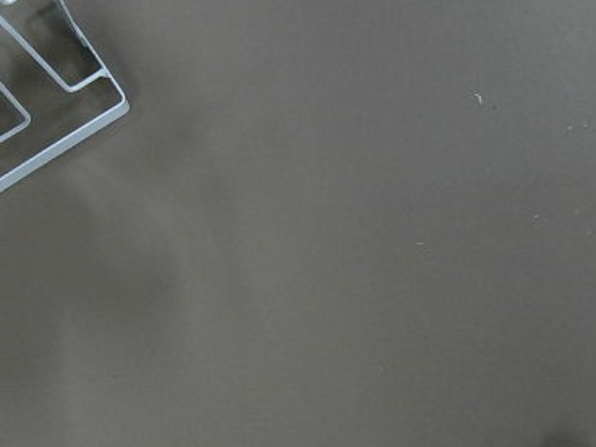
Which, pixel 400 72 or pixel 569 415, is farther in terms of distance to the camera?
pixel 400 72

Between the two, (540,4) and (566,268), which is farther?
(540,4)

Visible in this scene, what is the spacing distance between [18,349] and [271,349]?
150 millimetres

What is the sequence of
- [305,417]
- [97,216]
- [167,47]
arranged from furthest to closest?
[167,47], [97,216], [305,417]

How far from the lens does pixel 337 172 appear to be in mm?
475

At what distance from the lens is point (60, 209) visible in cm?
46.5

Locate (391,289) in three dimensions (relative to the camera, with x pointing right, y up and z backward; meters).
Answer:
(0.056, -0.040, -0.457)

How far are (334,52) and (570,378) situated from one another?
0.249 m

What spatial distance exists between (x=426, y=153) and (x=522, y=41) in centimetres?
10.2

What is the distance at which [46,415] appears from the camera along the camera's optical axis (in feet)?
1.419

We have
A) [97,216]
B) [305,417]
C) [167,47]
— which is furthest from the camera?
[167,47]

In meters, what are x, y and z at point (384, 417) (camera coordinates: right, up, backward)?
(0.050, -0.112, -0.437)

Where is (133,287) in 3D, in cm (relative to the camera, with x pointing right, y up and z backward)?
(-10.0, -3.9, -45.3)

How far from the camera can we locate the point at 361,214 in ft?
1.536

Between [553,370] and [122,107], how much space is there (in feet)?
1.010

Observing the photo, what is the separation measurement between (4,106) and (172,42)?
0.116 meters

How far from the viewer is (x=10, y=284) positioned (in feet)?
1.483

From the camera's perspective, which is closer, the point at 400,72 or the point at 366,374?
the point at 366,374

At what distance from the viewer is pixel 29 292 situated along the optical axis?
0.451 m

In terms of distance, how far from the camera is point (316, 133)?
0.481 metres

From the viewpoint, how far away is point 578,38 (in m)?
0.503

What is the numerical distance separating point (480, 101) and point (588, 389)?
0.189 metres

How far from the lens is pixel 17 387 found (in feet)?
1.431
